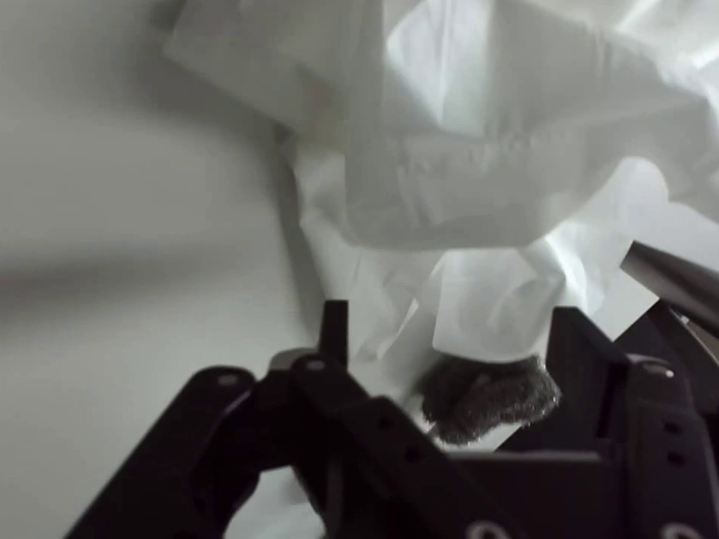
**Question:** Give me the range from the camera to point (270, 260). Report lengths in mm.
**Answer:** 260 millimetres

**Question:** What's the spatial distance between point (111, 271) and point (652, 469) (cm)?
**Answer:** 20.2 centimetres

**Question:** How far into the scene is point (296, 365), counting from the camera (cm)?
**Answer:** 12.2 centimetres

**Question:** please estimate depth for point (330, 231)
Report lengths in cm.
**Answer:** 23.0 centimetres

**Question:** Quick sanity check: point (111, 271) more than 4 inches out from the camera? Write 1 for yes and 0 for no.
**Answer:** 1

